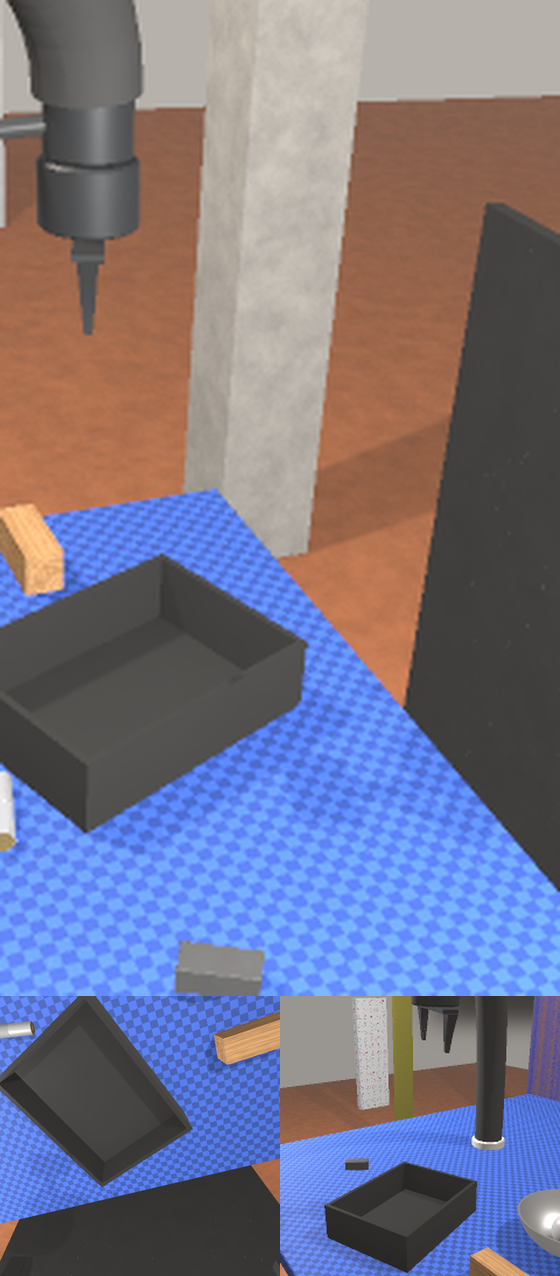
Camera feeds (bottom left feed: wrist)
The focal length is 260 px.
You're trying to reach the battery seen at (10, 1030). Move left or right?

left

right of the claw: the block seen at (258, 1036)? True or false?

True.

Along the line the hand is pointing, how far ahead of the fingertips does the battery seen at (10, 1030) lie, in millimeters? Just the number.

316

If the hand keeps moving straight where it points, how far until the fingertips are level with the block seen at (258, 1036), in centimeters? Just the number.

28.1

